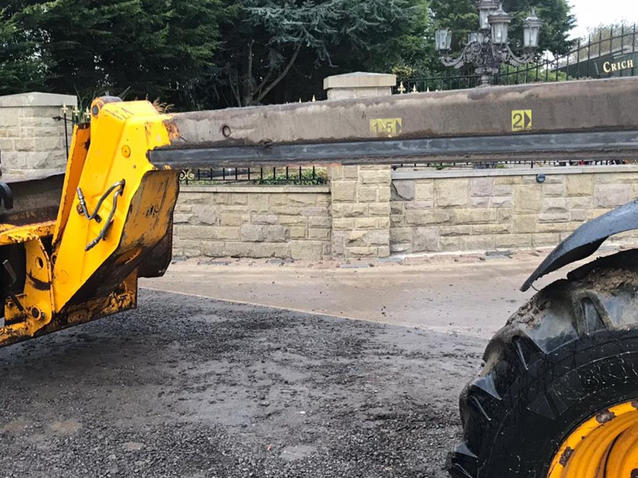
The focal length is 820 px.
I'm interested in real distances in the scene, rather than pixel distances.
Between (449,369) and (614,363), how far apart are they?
3.43 m

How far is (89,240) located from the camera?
4591 millimetres

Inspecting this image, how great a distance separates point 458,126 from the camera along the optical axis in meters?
3.00

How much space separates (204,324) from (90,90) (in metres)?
12.1

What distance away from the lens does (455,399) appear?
4865 millimetres

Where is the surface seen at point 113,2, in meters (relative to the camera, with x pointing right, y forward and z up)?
(-4.20, 16.68, 4.85)

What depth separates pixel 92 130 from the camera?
4522 mm

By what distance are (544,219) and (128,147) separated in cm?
700

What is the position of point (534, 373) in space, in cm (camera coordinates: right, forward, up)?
(56, 217, -35)

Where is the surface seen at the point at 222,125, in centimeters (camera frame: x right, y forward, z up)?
(-45, 379, 53)

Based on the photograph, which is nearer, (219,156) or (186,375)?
(219,156)

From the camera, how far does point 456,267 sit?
9.31m

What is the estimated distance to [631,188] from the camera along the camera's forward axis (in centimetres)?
1037

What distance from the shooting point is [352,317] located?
7.04 metres

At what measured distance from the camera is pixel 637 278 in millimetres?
2186

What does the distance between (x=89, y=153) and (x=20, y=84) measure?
12.0 meters

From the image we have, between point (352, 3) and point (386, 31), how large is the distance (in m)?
1.17

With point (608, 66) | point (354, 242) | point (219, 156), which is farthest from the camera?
point (608, 66)

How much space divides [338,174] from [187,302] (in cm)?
286

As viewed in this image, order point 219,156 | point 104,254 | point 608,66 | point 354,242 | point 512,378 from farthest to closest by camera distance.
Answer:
1. point 608,66
2. point 354,242
3. point 104,254
4. point 219,156
5. point 512,378

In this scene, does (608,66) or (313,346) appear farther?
(608,66)

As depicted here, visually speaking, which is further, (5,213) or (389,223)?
(389,223)

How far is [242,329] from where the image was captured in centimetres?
654
